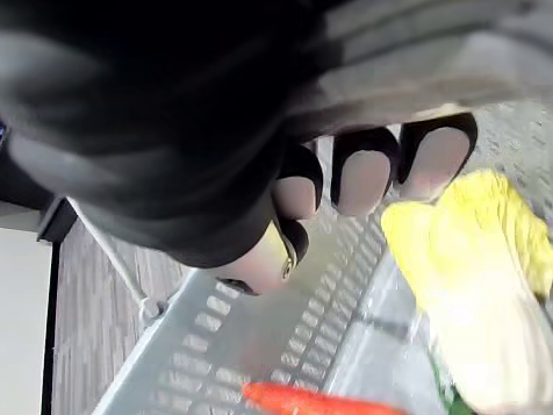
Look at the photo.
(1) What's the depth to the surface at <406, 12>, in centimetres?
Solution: Close to 5.6 centimetres.
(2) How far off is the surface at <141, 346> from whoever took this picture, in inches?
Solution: Maybe 8.5 inches.
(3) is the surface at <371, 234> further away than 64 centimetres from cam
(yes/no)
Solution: no
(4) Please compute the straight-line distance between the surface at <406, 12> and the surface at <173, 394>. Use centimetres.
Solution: It comes to 24.4 centimetres.
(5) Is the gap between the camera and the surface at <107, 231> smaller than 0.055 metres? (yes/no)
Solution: no
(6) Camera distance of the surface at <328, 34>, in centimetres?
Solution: Approximately 6.1 centimetres.
